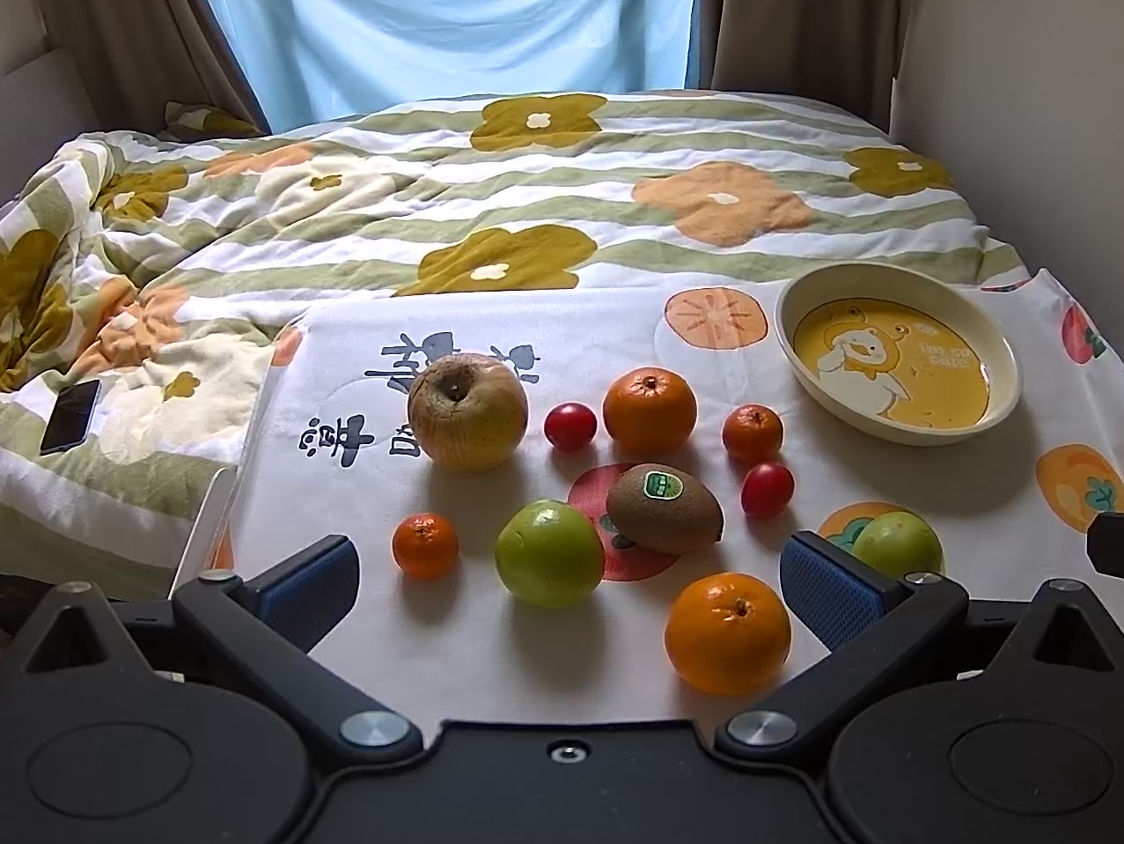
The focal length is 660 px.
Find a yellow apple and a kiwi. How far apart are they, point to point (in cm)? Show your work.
Yellow apple: at (468, 410), depth ≈ 37.2 cm
Kiwi: at (664, 509), depth ≈ 34.3 cm
Difference across the image ≈ 12.0 cm
Depth difference = 37.2 − 34.3 = 2.9 cm
Straight-line distance = √(difference across the image² + depth difference²) = √(12.0² + 2.9²) = 12.3 cm
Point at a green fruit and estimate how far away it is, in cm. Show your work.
Position in the image: (550, 553)
Opposite edges: (511, 517), (589, 595)
Apparent size = √((589 − 511)² + (595 − 517)²) = 110 px
True size ≈ 5.6 cm
Distance from the camera = focal length × true size ÷ apparent size = 660 × 5.6 ÷ 110 = 33.6 cm
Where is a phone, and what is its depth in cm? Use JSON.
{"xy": [70, 417], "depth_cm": 71.5}
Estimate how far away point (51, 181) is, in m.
0.78
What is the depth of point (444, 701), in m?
0.30
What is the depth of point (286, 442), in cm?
43.1
